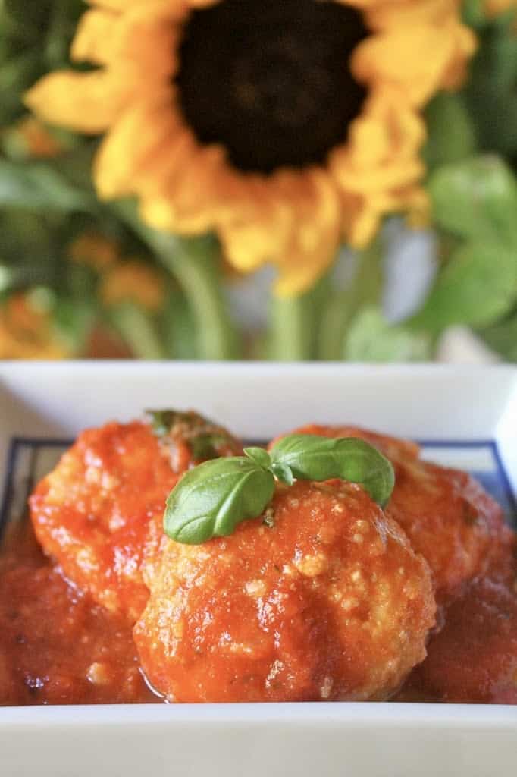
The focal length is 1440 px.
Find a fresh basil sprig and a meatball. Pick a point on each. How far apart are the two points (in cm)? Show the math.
Fresh basil sprig: pixel (255, 482), depth ≈ 31.6 cm
Meatball: pixel (289, 606), depth ≈ 31.0 cm
Gap in the image plane ≈ 2.7 cm
Depth gap = 31.6 - 31.0 = 0.6 cm
Distance = √(gap in the image plane² + depth gap²) = √(2.7² + 0.6²) = 2.8 cm
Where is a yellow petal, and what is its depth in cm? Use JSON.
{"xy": [135, 148], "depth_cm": 45.4}
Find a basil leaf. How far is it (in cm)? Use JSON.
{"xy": [336, 462], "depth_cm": 32.6}
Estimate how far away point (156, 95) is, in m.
0.449
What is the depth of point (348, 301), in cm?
58.5
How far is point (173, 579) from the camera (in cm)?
31.9
